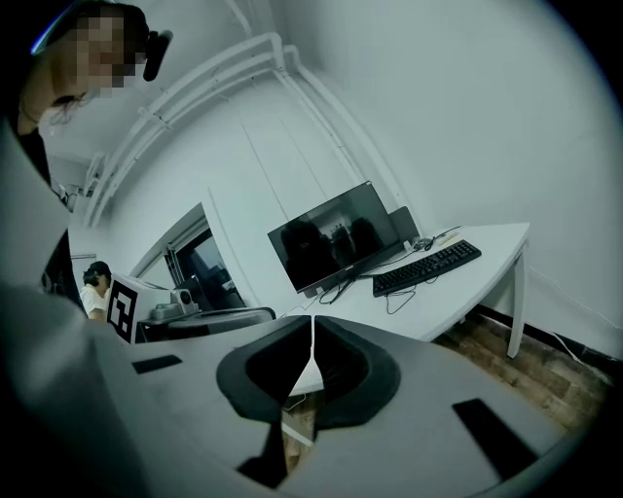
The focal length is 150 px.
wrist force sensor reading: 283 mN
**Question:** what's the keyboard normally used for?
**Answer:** Typing input into a computer.

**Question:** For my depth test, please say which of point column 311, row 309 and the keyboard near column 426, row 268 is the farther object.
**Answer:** The more distant is point column 311, row 309.

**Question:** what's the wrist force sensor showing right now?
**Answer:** The wrist force sensor reads 283 mN.

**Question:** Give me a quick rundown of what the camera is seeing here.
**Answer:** It's a wide fisheye view of a white-walled room with a white desk holding a monitor and a black keyboard, and pipes running along the wall above. A person with a blurred face leans in at the upper left, and another person is visible further back on the left. The gripper's grey and black parts fill the bottom of the frame.

